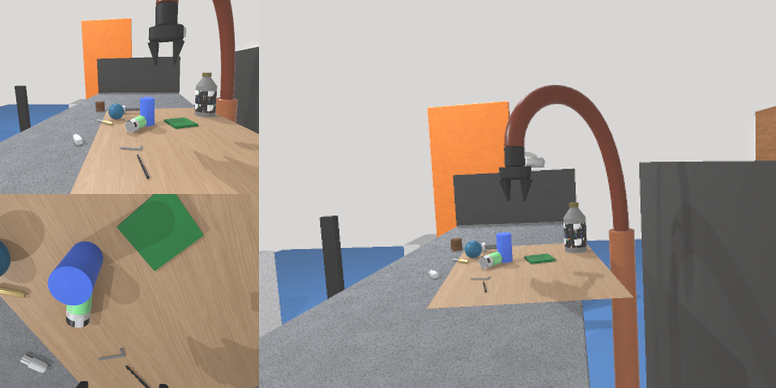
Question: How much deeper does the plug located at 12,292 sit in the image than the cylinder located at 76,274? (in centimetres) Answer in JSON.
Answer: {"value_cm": 9.5}

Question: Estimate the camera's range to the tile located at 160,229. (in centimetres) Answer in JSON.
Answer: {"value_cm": 25.4}

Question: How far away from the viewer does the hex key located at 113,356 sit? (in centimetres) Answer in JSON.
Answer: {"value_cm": 36.3}

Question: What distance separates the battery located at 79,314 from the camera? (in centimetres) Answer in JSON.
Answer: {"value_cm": 28.7}

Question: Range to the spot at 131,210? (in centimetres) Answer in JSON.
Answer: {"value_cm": 25.2}

